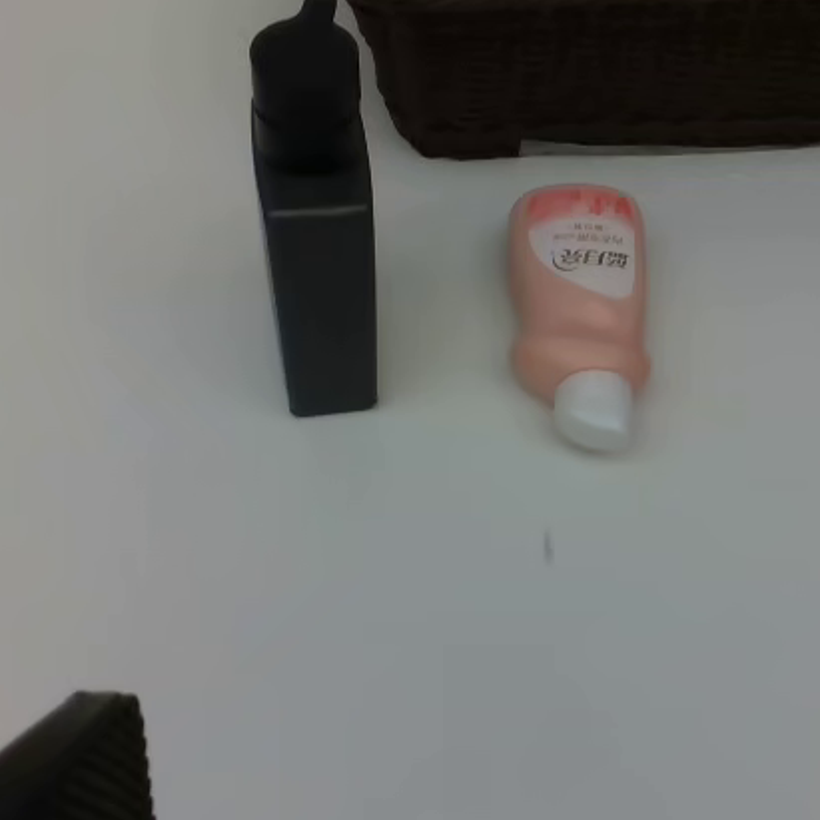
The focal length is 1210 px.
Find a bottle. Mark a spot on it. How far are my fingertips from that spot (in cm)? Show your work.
Where the fingertips would meet: at (534, 724), depth: about 12.4 cm
Bottle: at (577, 236), depth: about 46.6 cm
Forward = object depth - fingertip depth = 46.6 - 12.4 = 34.2 cm
Right of the fingertips: about 2.6 cm
Down from the fingertips: about -10.5 cm
Total distance = sqrt(forward^2 + right^2 + down^2) = sqrt(34.2^2 + 2.6^2 + (-10.5)^2) = 35.9 cm
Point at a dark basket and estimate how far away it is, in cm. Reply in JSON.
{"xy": [505, 42], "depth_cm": 47.1}
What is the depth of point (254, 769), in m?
0.370
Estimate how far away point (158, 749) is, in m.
0.372
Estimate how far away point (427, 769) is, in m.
0.373
